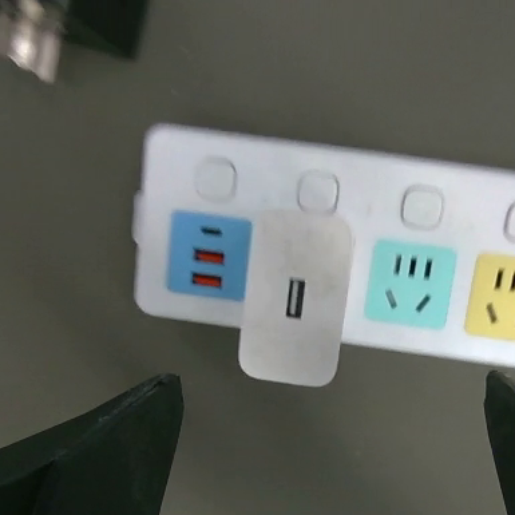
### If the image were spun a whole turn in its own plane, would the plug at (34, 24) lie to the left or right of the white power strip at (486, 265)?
left

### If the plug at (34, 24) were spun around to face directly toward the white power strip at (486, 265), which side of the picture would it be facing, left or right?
right

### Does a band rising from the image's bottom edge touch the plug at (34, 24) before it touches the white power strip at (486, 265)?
no

